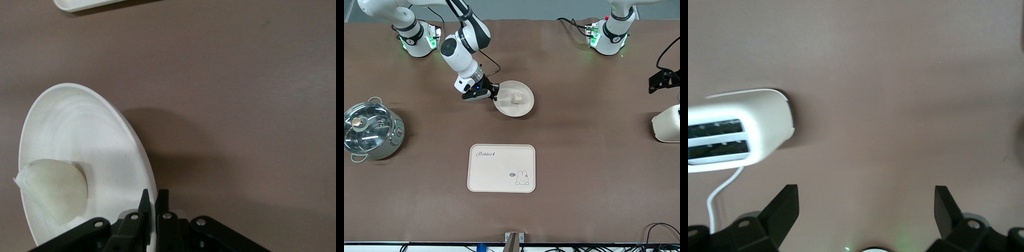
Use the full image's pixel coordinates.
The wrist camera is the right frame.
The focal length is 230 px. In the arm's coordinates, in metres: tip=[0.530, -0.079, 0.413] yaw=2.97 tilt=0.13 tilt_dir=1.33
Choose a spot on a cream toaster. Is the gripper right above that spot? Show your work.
Cream toaster: pixel (736, 130)
Where the gripper would land: (878, 101)
Offset right in the image ≈ -0.276 m
Offset up in the image ≈ -0.032 m
Image right, in the arm's axes = (cos(yaw), sin(yaw)) = (cos(2.97), sin(2.97)) = (-0.985, 0.171)
Image up, in the arm's axes = (-sin(yaw), cos(yaw)) = (-0.171, -0.985)
Move = offset right × image right + offset up × image up = -0.276 × (-0.985, 0.171) + (-0.032) × (-0.171, -0.985) = (0.277, -0.016) m
New position = tip + move = (0.530, -0.079) + (0.277, -0.016) = (0.807, -0.095) m
Distance to move = √(0.277² + (-0.016)²) = 0.277 m
Lined up (within 0.02 m)? 0.277 ≥ 0.02, so no
